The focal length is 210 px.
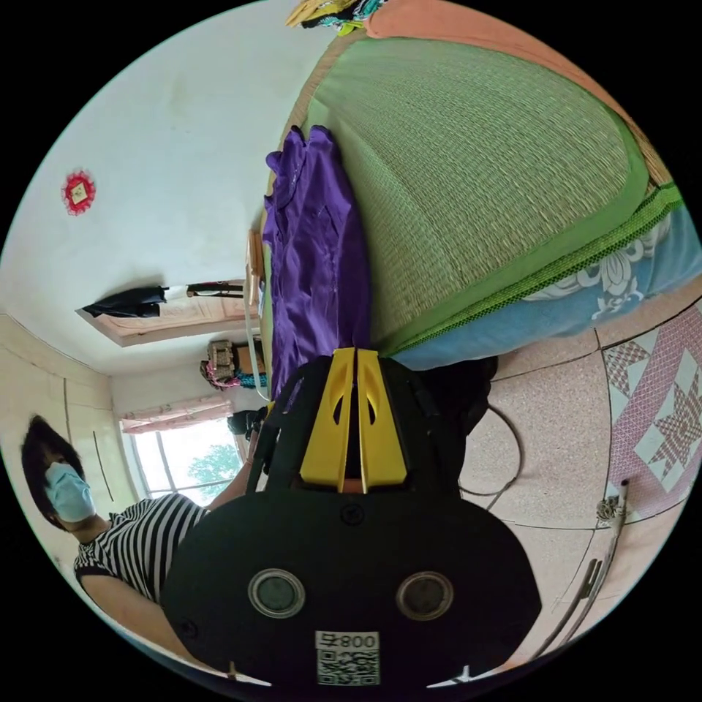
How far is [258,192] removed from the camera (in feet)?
2.631

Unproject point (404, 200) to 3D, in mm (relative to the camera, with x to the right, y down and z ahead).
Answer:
(50, -156, 168)

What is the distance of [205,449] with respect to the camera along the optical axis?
2.809 m

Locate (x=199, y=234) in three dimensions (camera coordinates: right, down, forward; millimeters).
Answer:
(-952, -742, 901)

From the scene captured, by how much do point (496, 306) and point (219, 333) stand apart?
292.1 cm

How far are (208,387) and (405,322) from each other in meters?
3.680

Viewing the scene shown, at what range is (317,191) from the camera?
0.313 m

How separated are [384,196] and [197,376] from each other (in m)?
3.768

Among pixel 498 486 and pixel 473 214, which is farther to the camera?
pixel 498 486

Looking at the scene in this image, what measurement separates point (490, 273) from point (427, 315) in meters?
0.068

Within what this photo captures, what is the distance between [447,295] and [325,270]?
221 mm

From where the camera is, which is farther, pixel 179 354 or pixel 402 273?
pixel 179 354

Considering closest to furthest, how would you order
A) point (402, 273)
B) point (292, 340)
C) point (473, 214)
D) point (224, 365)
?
1. point (473, 214)
2. point (402, 273)
3. point (292, 340)
4. point (224, 365)

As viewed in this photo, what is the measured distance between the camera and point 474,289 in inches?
5.42

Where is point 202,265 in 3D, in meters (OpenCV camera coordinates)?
(-1.110, -0.660, 1.155)

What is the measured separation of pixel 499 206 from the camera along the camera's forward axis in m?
0.102

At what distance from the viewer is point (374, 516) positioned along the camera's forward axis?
44 millimetres

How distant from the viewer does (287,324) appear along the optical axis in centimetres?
51.0

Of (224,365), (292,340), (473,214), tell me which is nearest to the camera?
(473,214)

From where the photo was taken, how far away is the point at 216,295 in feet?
4.982

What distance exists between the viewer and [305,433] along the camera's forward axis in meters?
0.071

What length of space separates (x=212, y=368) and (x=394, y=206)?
9.794ft

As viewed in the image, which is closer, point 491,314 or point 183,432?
point 491,314
